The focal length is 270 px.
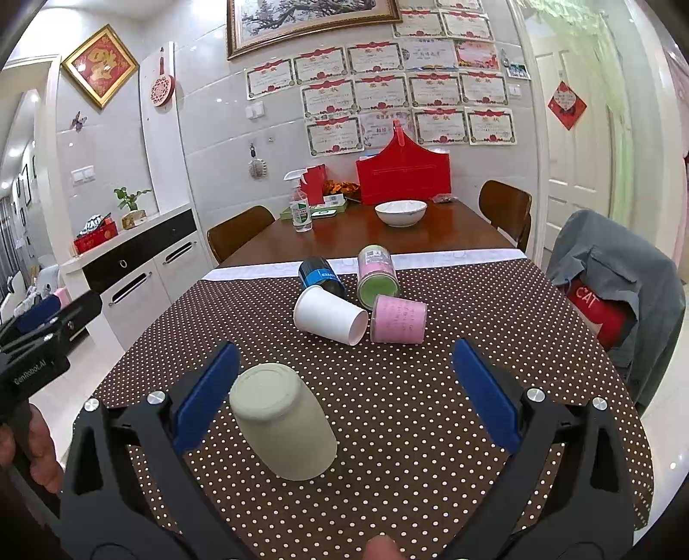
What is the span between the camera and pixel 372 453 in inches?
8.41

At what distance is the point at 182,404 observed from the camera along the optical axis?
6.5 cm

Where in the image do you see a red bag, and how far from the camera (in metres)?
(402, 175), 1.110 metres

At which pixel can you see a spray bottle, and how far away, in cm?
(300, 209), 91.3 cm

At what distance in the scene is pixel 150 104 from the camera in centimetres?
120.1

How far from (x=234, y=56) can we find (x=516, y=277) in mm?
1692

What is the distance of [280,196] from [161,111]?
43.00 inches

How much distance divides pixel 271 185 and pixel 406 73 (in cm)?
95.7

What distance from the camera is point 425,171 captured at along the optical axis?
108.5cm

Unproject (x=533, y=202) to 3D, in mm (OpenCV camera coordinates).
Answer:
(1086, -370, 1229)

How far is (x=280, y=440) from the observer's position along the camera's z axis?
167mm

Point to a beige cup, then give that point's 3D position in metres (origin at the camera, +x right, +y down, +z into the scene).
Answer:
(284, 424), at (-0.045, 0.116, 0.166)

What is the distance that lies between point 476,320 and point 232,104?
1583 millimetres

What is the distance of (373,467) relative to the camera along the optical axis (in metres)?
0.199

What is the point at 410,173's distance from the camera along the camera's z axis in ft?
3.608

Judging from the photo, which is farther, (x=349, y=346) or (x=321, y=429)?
(x=349, y=346)

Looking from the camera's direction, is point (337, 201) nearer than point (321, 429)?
No

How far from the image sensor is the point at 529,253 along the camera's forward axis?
4.532ft

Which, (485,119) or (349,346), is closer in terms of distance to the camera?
(349,346)

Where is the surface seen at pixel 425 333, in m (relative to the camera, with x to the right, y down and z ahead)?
(0.116, 0.097, 0.367)

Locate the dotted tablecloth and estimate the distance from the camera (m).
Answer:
(409, 409), 0.255 m

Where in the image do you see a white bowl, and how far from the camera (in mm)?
(400, 212), 780 mm
